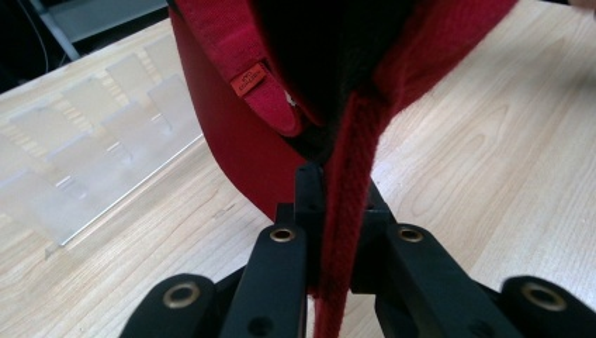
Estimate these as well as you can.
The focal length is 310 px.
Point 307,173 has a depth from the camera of 0.11 m.
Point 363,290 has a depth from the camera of 0.09 m.
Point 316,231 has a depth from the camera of 0.08 m.
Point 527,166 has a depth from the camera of 0.29 m.
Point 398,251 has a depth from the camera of 0.07 m.
